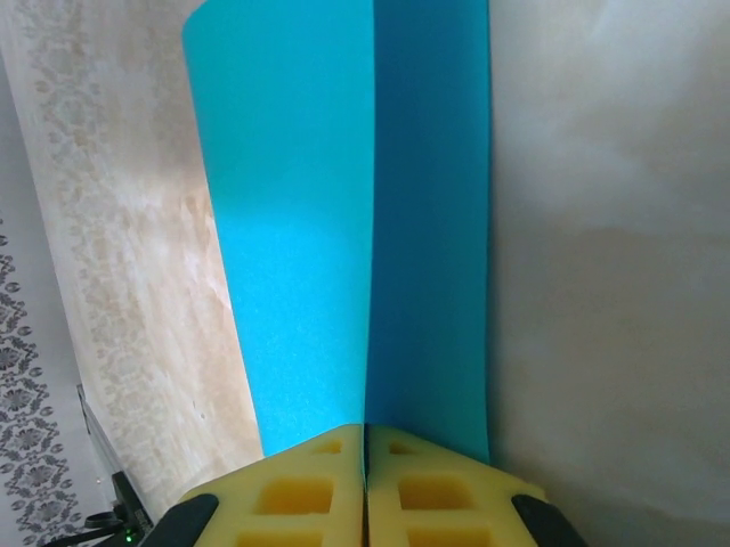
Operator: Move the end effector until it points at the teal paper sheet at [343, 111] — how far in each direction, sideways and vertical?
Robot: Left 0.5 cm and up 6.4 cm.
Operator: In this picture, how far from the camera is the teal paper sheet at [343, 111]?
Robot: 8.7 cm.
